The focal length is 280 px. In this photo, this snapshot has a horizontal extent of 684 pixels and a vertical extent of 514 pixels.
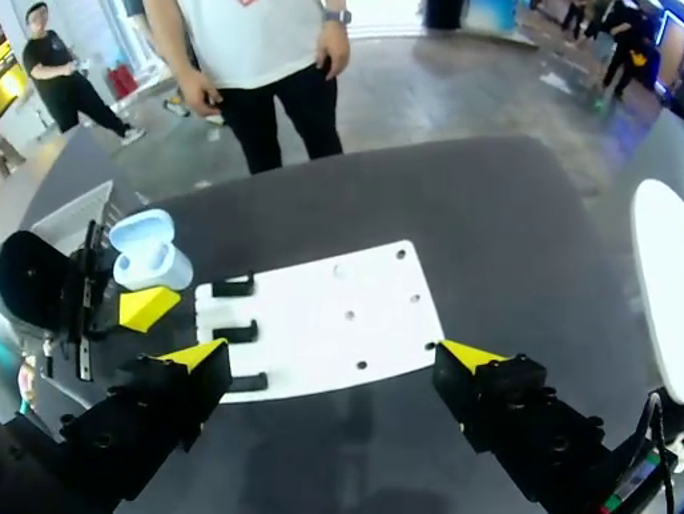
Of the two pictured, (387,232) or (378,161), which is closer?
(387,232)

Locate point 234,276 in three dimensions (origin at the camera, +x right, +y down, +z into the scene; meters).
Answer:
(-0.145, 0.027, 0.362)

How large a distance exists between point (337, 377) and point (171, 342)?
0.756 feet

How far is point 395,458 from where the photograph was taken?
10.03 inches

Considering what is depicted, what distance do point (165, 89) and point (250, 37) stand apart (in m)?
2.640

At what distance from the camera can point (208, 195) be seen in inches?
16.97

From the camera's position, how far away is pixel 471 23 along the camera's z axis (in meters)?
1.798

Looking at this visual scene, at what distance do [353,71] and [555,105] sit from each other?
1.603m

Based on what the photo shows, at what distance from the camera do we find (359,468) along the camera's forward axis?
253 millimetres

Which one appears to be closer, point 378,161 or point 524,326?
point 524,326

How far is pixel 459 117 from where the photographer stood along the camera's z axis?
1.426m

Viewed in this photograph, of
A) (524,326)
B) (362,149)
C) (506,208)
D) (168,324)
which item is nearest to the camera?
(524,326)

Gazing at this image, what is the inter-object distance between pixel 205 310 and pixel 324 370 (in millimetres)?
173

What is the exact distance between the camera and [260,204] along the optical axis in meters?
0.412

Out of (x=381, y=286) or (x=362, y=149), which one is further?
(x=362, y=149)

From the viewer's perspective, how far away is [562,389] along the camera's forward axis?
0.843ft

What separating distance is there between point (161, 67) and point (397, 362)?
11.822 feet

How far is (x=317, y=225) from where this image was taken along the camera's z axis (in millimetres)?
388

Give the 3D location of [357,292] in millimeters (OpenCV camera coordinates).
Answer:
(18, 42, 337)

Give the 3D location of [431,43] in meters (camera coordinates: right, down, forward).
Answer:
(0.823, -1.947, 1.935)

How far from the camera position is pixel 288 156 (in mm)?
1460

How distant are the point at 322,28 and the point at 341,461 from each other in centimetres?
80.1

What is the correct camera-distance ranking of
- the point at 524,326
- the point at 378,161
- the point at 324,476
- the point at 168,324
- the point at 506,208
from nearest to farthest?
1. the point at 324,476
2. the point at 524,326
3. the point at 168,324
4. the point at 506,208
5. the point at 378,161
